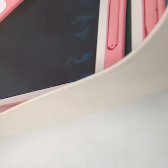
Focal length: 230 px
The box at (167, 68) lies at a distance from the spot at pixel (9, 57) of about 22.5cm.
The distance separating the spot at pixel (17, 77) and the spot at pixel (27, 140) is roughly 8.4cm.
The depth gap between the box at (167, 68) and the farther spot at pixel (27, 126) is 8.3cm.
